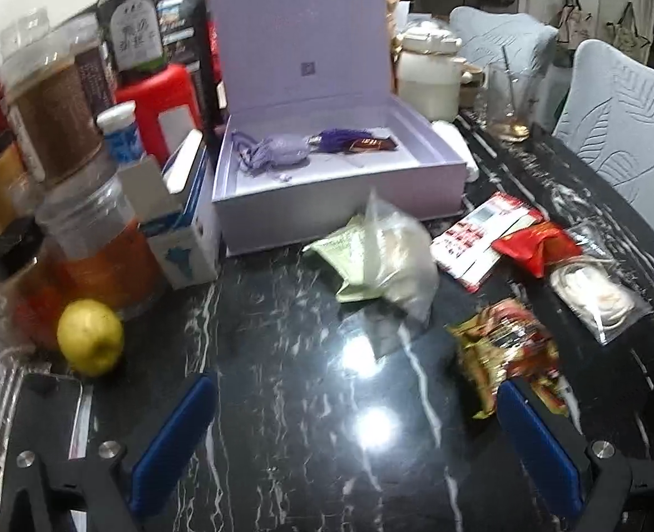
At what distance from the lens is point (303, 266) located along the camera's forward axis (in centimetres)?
27.8

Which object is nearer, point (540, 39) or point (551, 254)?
point (551, 254)

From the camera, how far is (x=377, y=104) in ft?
1.423

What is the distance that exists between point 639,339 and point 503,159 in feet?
0.944

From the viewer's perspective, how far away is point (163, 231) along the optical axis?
231 millimetres

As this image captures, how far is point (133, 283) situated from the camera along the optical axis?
239 mm

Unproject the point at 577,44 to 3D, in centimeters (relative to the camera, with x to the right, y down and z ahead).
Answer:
(146.8, -137.3, 130.7)

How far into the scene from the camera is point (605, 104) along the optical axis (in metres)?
0.369

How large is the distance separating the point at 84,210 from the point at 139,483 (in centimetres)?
19.8

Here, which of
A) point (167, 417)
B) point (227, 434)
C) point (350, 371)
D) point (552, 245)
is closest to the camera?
point (167, 417)

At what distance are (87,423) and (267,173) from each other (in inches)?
12.42

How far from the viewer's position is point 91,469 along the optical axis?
55mm

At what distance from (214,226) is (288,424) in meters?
0.186

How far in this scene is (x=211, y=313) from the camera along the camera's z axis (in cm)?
25.0

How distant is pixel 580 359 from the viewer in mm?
188

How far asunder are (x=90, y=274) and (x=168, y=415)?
0.628ft

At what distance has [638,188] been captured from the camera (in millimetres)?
336

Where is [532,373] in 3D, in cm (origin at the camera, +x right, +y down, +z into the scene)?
(10.6, 5.6, 14.8)

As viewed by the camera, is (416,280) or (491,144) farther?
(491,144)

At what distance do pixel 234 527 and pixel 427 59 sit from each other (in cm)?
51.6

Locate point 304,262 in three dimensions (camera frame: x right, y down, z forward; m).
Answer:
(-0.019, -0.003, 0.281)

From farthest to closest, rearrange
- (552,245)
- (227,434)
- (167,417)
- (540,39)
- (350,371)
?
1. (540,39)
2. (552,245)
3. (350,371)
4. (227,434)
5. (167,417)

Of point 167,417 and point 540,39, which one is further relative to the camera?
point 540,39
